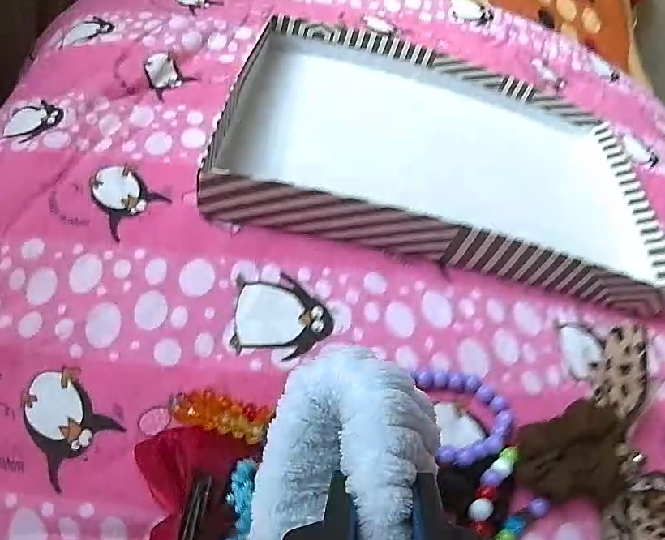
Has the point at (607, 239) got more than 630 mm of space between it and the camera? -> Nope
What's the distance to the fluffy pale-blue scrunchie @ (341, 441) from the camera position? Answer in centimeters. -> 11.3 cm
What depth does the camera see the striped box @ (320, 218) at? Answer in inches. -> 10.9 in
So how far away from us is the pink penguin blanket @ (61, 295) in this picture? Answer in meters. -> 0.232 m
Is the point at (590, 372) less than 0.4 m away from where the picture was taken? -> Yep
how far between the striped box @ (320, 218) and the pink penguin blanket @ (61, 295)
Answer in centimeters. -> 14.5 cm
